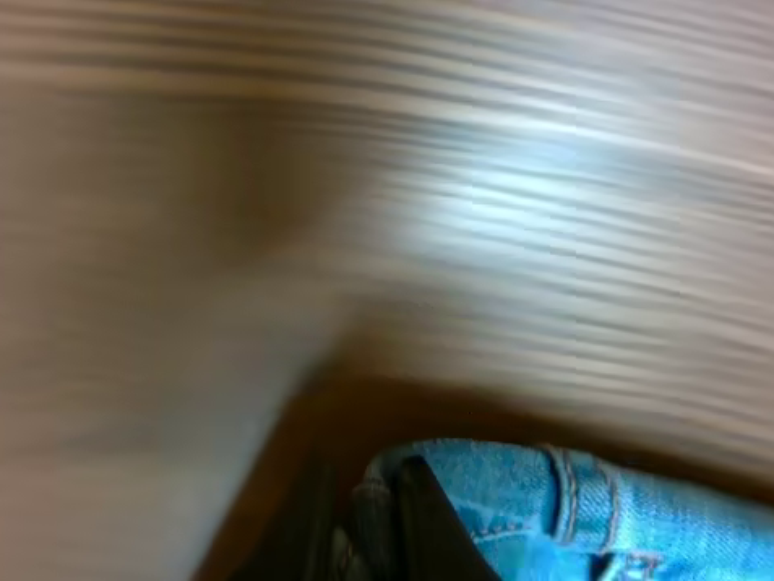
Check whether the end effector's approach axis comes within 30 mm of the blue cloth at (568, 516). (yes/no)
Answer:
no
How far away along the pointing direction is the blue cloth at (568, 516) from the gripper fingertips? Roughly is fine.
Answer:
0.01 m
